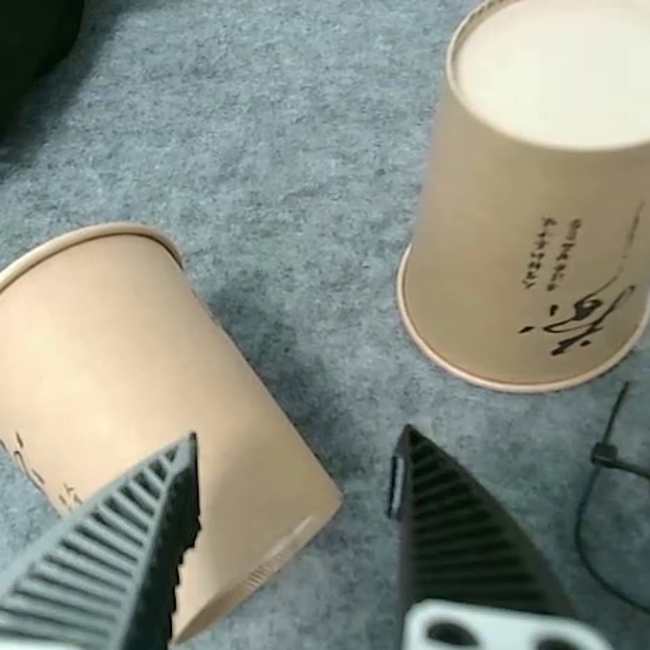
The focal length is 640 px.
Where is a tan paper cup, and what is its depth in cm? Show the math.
Pixel: (88, 356)
Edge pixels: (52, 503), (228, 337)
Size in pixels = sqrt((228 - 52)^2 + (503 - 337)^2) = 242 px
Physical size: about 6.0 cm
Depth = focal length * physical size / size in pixels = 640 * 6.0 / 242 = 15.9 cm
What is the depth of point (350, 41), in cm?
28.1
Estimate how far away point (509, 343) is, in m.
0.176
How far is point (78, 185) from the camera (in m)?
0.275
